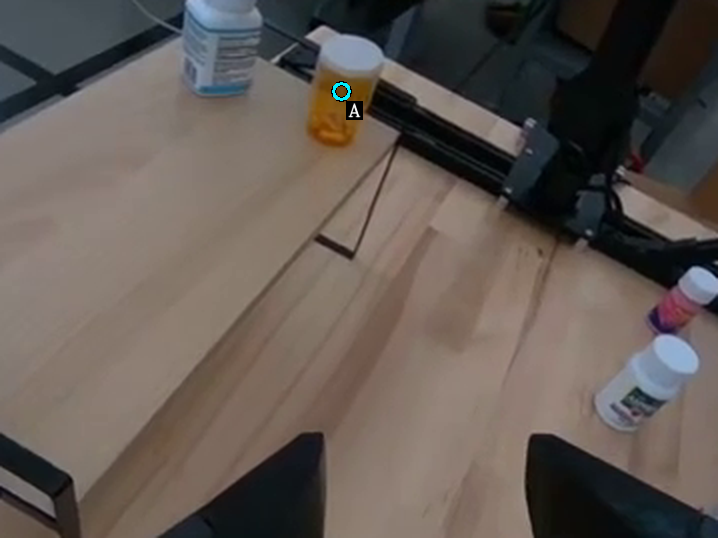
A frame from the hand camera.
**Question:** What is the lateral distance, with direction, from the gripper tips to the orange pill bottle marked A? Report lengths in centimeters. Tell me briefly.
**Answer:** Should be 3.6 centimetres left.

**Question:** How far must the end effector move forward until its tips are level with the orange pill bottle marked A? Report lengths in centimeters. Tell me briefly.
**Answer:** I'd say 39.3 centimetres.

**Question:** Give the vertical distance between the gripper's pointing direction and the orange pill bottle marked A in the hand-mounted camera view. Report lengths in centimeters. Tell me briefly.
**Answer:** Offset is 7.5 centimetres up.

